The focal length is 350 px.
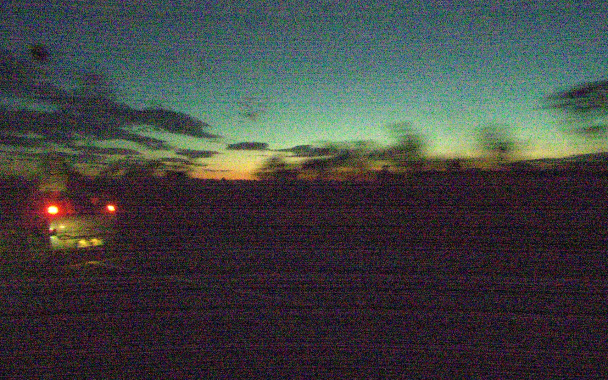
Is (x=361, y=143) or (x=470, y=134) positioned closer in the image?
(x=470, y=134)

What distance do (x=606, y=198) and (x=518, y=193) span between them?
9.20ft

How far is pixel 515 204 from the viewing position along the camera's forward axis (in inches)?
571

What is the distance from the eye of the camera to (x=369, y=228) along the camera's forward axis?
12.6 meters

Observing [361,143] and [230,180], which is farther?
[230,180]

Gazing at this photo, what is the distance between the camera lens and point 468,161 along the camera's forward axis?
1558cm

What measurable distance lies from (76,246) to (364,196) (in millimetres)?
13578

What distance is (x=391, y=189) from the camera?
17407 mm

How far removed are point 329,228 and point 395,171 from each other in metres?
5.39

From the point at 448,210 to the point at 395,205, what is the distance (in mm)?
2567

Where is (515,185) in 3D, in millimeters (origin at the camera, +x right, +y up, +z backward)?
(8723, 160, -14399)

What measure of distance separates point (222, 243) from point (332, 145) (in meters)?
10.5

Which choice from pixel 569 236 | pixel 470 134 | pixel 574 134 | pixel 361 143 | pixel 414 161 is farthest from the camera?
pixel 361 143

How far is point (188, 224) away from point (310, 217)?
7203 mm

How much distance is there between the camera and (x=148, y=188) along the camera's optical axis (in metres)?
28.1

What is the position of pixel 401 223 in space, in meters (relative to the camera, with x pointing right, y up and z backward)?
(3.60, -1.21, -12.92)

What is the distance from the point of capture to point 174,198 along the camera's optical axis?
2652 cm

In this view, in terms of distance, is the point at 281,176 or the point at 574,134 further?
the point at 281,176

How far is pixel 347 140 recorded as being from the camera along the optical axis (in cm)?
1948

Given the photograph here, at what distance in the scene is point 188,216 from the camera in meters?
18.9

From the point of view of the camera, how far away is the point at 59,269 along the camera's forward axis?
23.1 feet

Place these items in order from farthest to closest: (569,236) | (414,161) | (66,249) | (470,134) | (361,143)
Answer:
(361,143), (414,161), (470,134), (569,236), (66,249)

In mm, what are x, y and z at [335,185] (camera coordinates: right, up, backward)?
(1738, 249, -19263)
